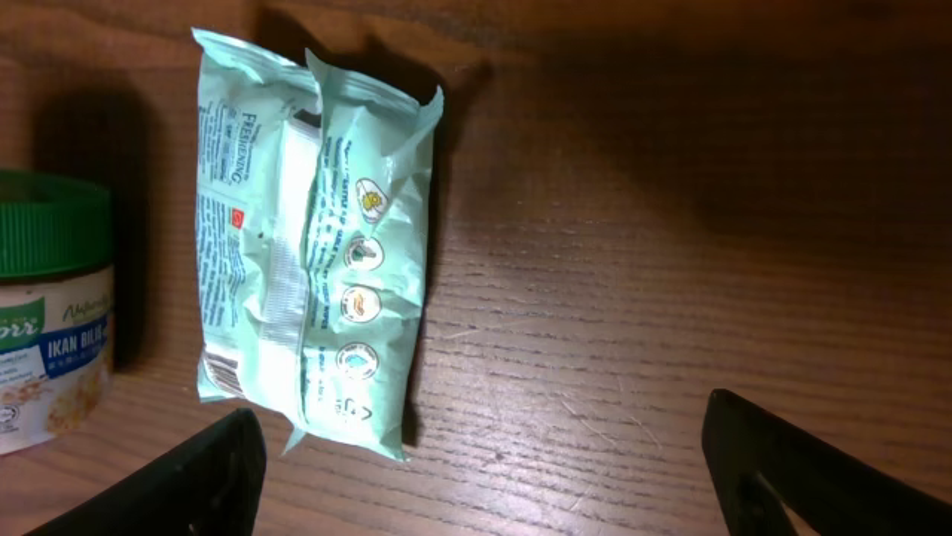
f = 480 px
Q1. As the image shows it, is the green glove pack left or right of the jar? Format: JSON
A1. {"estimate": "right"}

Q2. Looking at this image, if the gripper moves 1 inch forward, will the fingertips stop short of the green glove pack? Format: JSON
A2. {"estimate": true}

